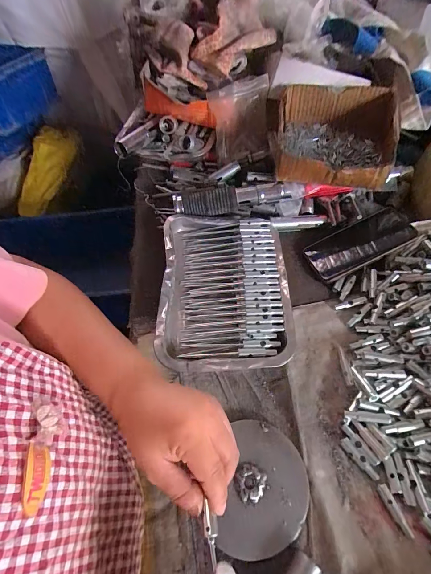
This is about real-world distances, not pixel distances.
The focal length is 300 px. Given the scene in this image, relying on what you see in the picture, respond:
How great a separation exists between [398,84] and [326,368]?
49.0 cm

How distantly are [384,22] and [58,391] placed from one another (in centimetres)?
67.5

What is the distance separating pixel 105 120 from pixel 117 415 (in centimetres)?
106.8

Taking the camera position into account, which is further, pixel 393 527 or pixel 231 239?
pixel 231 239

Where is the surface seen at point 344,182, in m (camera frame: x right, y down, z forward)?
(0.198, -0.158, 0.457)

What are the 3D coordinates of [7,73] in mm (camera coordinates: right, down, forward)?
(-571, -586, 863)

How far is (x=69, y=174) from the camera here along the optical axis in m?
0.993

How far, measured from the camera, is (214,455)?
22.9cm

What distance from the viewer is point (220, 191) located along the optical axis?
499 millimetres

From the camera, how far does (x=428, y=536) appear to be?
0.300 m

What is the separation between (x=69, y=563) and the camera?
19.5 centimetres

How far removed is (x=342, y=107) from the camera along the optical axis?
0.517 meters

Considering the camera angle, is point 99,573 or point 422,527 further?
point 422,527

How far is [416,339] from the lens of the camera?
0.384 m

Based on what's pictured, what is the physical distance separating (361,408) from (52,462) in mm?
328

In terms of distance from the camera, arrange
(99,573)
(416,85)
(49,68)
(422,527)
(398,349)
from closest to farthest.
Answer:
(99,573), (422,527), (398,349), (416,85), (49,68)

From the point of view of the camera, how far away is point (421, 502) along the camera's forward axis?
30.9 centimetres

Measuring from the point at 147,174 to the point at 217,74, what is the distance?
0.209 m

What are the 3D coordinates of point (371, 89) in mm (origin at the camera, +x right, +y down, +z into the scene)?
(250, -315, 484)

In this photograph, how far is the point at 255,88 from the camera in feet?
1.670

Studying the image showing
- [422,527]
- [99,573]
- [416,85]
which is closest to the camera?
[99,573]

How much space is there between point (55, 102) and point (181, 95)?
748 millimetres
